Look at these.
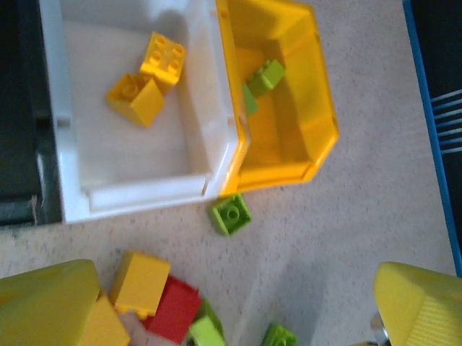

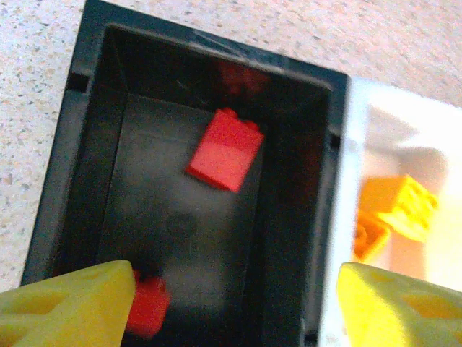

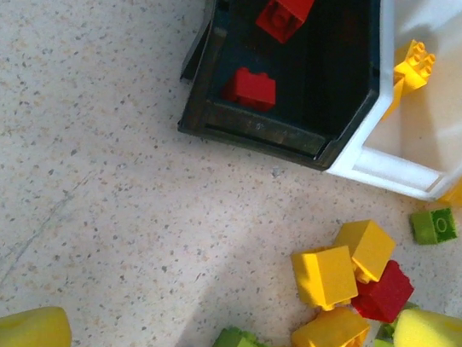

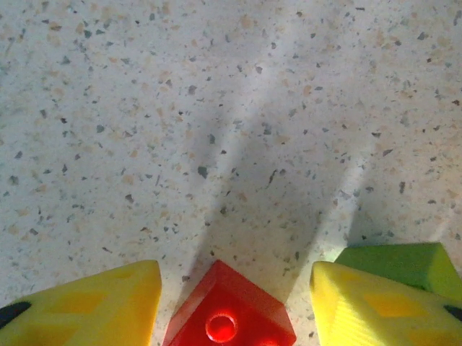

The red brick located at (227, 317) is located 1.3 cm from the end effector's fingertips.
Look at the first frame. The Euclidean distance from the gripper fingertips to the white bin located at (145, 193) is 13.8 cm.
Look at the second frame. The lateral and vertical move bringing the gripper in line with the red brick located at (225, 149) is 0.6 cm to the left and 1.1 cm up.
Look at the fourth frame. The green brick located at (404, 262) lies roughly 5.1 cm from the fingertips.
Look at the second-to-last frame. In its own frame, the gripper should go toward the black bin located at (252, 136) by 1.4 cm to the right and 1.0 cm up.
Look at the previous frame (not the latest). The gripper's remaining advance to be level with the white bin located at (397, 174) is 19.0 cm.
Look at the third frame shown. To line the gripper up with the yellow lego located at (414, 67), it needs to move 16.4 cm to the right.
